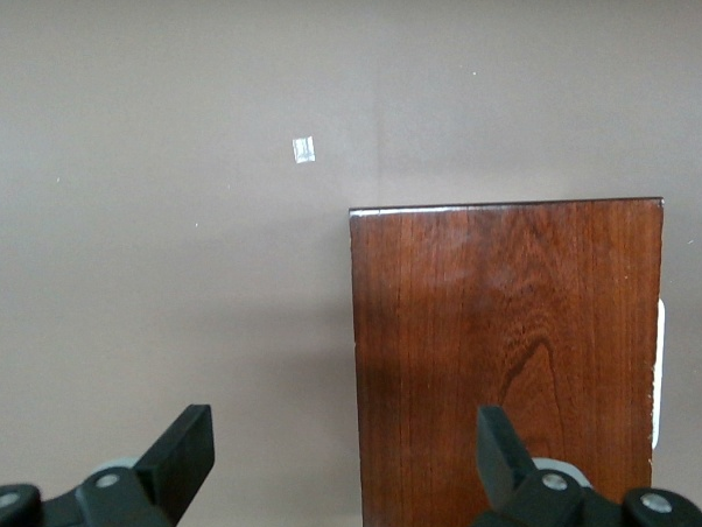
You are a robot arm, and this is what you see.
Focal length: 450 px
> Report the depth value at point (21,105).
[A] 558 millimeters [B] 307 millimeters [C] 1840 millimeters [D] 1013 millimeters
[A] 558 millimeters
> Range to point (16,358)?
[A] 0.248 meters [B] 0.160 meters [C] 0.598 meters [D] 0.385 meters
[C] 0.598 meters
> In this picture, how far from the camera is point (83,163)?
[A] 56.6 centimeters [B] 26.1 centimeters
[A] 56.6 centimeters
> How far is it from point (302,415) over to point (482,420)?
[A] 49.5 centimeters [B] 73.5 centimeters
[A] 49.5 centimeters
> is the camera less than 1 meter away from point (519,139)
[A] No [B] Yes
[B] Yes
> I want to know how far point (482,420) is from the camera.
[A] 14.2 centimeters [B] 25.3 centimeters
[A] 14.2 centimeters
